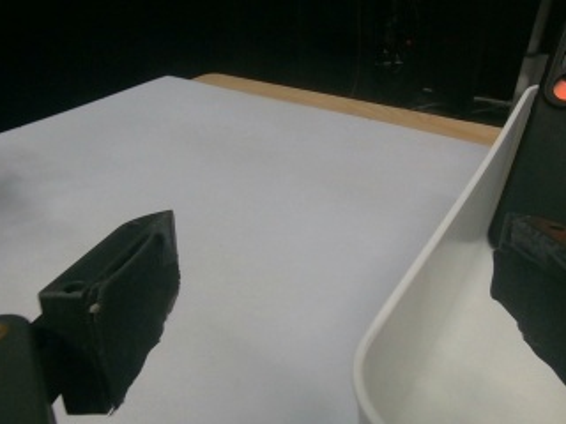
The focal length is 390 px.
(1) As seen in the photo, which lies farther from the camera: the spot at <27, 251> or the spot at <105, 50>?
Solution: spot at <105, 50>
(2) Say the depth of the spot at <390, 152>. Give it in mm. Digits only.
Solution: 394
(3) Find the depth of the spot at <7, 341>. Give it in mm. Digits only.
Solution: 59
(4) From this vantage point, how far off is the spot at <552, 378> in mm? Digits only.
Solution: 185
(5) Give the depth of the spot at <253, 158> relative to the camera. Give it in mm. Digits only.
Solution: 409
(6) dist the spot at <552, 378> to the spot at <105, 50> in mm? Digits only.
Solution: 1489
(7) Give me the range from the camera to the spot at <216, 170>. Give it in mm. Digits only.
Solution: 394
